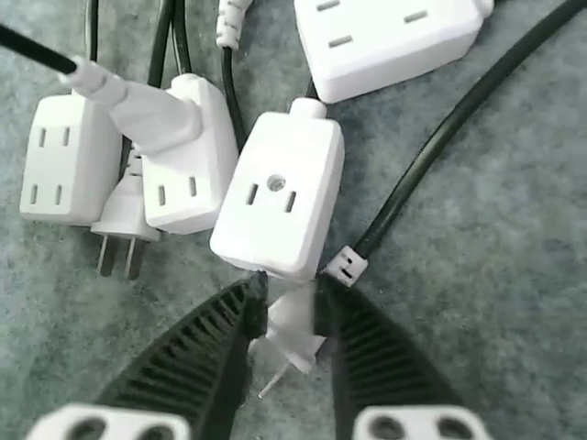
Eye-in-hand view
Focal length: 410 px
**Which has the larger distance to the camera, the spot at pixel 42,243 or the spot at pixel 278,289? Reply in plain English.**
I think the spot at pixel 42,243.

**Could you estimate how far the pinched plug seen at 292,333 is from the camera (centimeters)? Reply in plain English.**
I'd estimate 12.3 cm.

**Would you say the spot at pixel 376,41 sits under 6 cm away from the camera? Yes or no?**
No

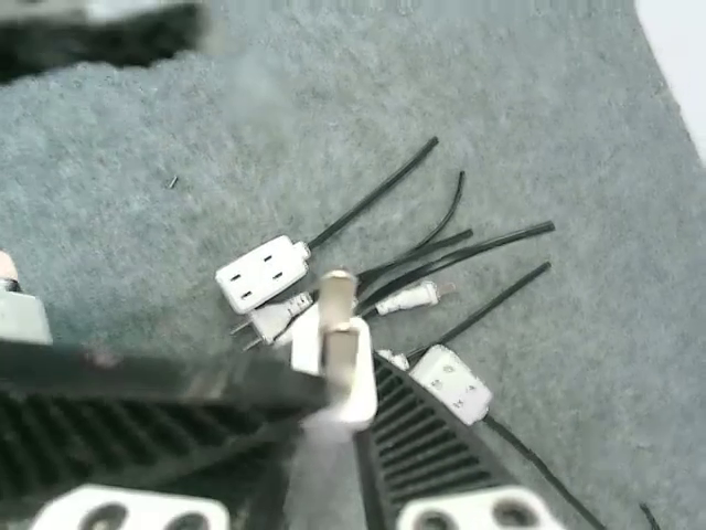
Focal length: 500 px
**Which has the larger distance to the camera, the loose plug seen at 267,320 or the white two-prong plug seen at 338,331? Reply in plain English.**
I think the loose plug.

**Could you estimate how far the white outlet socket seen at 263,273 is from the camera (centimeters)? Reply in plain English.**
I'd estimate 29.5 cm.

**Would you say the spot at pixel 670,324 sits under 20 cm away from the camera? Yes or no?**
No

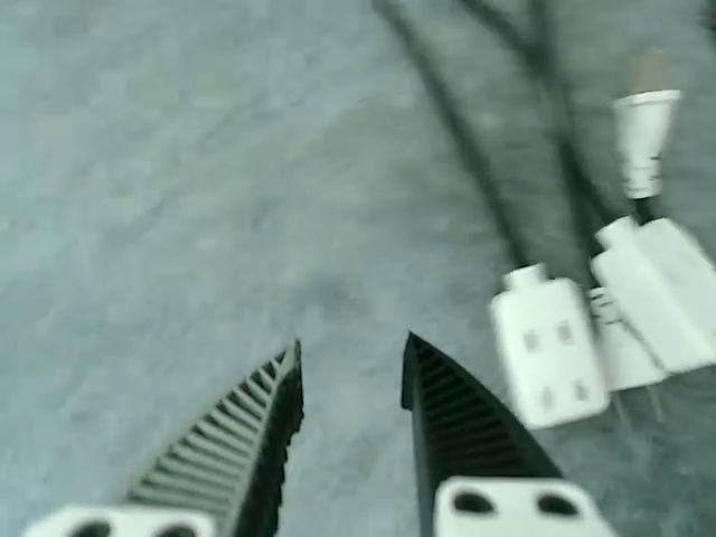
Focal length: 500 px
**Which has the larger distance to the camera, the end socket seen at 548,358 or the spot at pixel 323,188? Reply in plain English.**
I think the spot at pixel 323,188.

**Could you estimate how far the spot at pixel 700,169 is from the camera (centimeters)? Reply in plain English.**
I'd estimate 20.4 cm.

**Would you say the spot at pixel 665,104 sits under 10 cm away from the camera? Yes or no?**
No

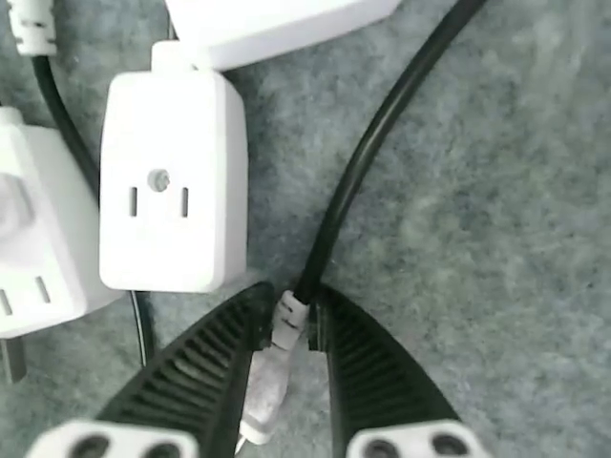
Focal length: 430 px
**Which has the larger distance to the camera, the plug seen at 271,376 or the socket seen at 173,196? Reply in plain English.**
I think the plug.

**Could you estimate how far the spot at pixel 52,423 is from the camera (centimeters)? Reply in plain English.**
I'd estimate 14.1 cm.

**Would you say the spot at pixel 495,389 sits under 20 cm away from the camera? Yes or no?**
Yes

